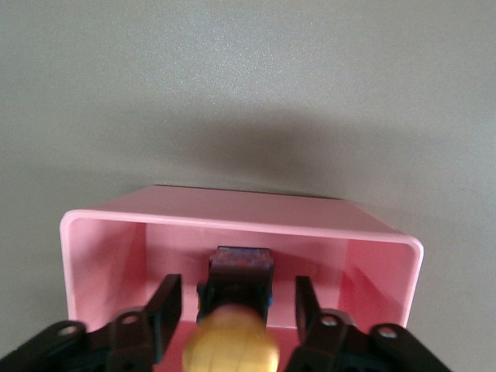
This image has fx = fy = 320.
The gripper needs to line up with the pink box near (156, 231); what side-to-side move does that take? Use a full sentence.
Measured sideways from the fingers, the position of the pink box near (156, 231) is 53 millimeters left.

How much farther forward along the tool axis is the pink box near (156, 231) than the fingertips? Use a full sentence.
For the fingertips to be even with the pink box near (156, 231), the arm must advance 33 millimeters.

Vertical offset of the pink box near (156, 231) w.r.t. gripper axis, end-effector frame. Use a full sentence.
In the gripper frame, the vertical correction needed to align with the pink box near (156, 231) is 23 millimeters up.

